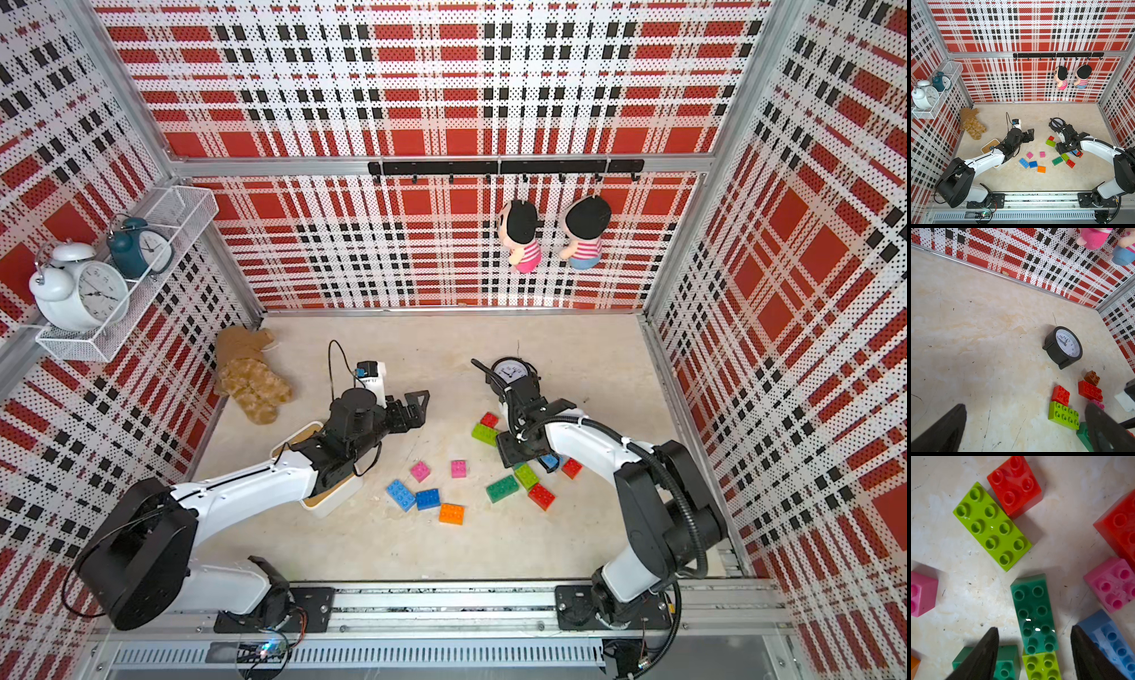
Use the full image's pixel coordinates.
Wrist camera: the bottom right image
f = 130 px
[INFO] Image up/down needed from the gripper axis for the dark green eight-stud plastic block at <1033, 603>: up
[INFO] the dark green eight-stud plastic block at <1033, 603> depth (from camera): 4.1 in
